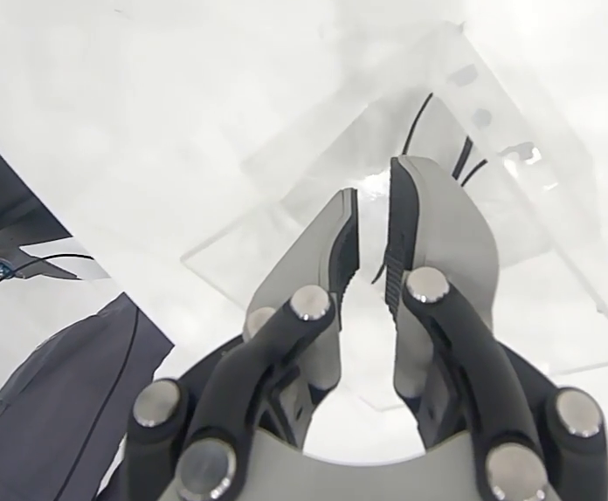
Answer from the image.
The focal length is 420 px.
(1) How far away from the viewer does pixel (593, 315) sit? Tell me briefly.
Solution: Maybe 151 millimetres.
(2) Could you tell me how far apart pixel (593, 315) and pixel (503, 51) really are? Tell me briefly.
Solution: The distance is about 110 millimetres.
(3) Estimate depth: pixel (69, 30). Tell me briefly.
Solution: About 132 millimetres.
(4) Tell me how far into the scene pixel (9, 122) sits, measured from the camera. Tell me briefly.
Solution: Somewhere near 173 millimetres.
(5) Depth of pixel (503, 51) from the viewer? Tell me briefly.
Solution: I'd estimate 97 millimetres.
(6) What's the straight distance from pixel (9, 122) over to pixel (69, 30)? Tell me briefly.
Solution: Just about 62 millimetres.
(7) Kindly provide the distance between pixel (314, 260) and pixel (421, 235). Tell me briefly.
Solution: Around 26 millimetres, point to point.
